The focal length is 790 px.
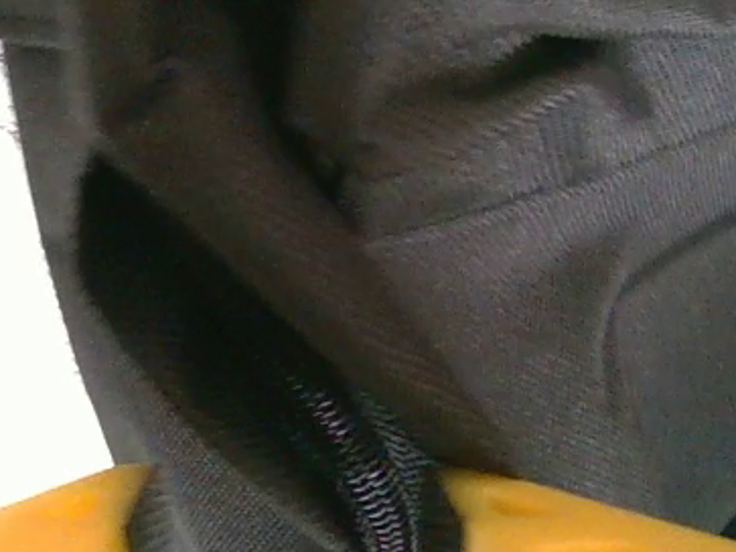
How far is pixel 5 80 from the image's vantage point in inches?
6.98

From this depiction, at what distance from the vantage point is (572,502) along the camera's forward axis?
3.25 inches

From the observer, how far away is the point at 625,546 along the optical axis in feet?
0.252

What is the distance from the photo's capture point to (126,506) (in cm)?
7.9

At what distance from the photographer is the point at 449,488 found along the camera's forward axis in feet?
0.300

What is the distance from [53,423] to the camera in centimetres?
22.3

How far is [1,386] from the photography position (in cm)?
21.1

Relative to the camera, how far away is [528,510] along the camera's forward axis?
0.266ft
